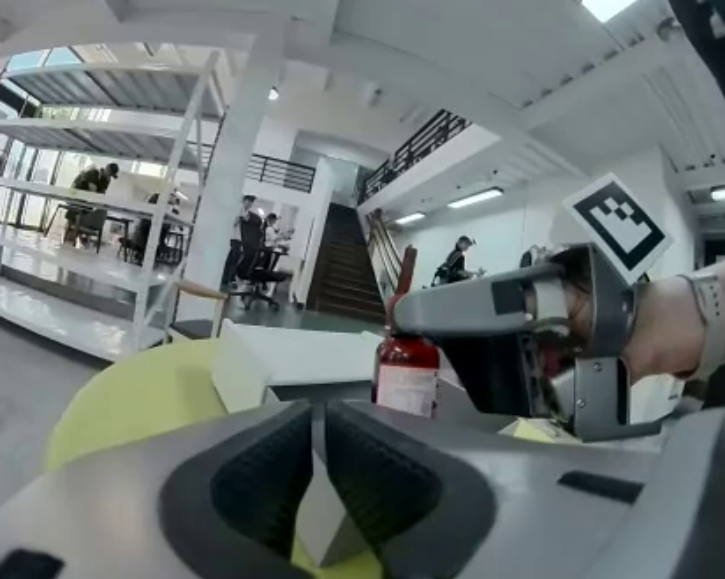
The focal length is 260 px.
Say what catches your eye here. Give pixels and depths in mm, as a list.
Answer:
- bottle (405, 368): 159 mm

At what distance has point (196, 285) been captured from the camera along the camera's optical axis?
1.082m

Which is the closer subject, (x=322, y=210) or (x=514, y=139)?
(x=514, y=139)

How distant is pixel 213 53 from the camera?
102.3cm

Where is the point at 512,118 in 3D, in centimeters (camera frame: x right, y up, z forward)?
(153.9, 162.7, 222.5)

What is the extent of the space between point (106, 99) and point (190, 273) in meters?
1.607

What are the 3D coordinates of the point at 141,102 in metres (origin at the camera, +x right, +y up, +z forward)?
(-1.587, 1.398, 1.278)

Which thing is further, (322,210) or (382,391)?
(322,210)

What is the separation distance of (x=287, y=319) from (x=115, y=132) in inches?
89.94

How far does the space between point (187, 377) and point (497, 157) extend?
3591 mm

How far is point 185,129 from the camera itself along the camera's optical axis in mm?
1041

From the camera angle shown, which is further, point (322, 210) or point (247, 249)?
point (322, 210)

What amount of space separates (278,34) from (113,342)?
2542mm

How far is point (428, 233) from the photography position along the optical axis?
219.56 inches

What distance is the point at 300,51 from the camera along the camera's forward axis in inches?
64.55

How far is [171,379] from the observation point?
0.263 metres

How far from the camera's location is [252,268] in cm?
281.3

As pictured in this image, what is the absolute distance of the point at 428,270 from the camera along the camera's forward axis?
5.366 meters
